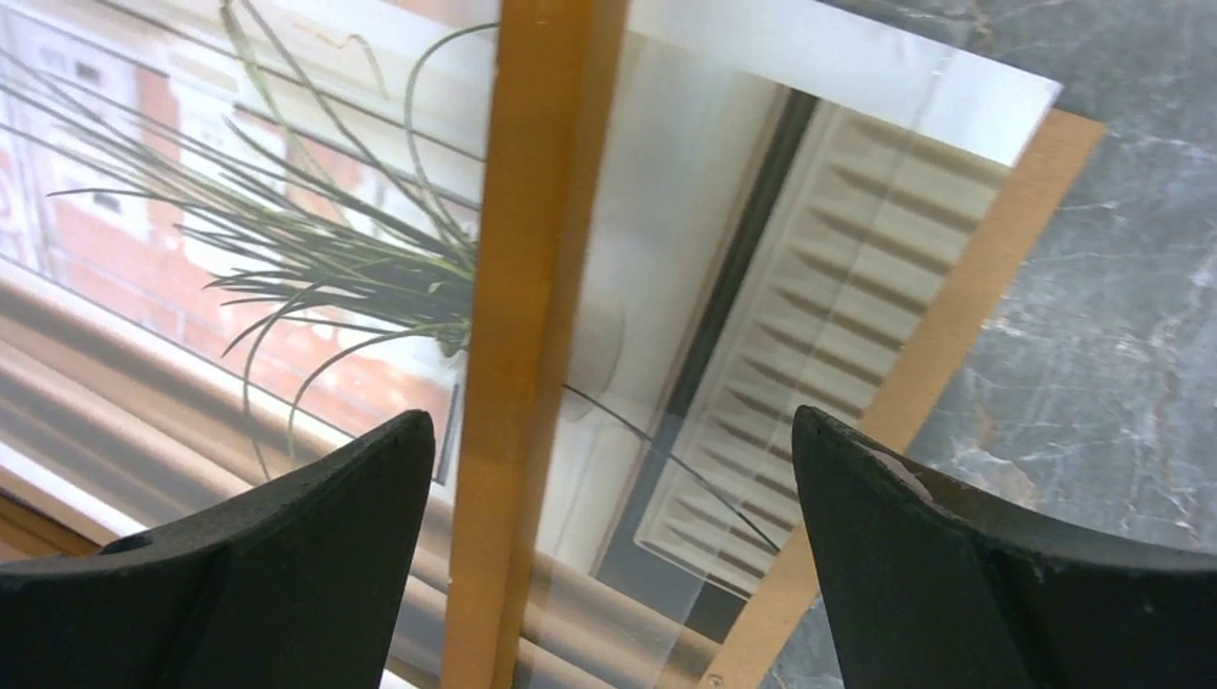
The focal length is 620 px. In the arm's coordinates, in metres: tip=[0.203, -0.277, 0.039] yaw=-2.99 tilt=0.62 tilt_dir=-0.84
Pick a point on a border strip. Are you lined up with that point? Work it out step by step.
Border strip: at (1054, 158)
Going straight down, the gripper lands at: (639, 388)
Offset right in the picture ≈ 0.083 m
Offset up in the picture ≈ 0.061 m
Picture right, in the arm's axes = (cos(yaw), sin(yaw)) = (cos(-2.99), sin(-2.99)) = (-0.989, -0.151)
Picture up, in the arm's axes = (-sin(yaw), cos(yaw)) = (0.151, -0.989)
Move = offset right * picture right + offset up * picture up = 0.083 * (-0.989, -0.151) + 0.061 * (0.151, -0.989) = (-0.073, -0.073) m
Target = tip + move = (0.203, -0.277) + (-0.073, -0.073) = (0.130, -0.350) m
Distance to move = sqrt((-0.073)^2 + (-0.073)^2) = 0.103 m
Lined up (within 0.02 m)? 0.103 >= 0.02, so no
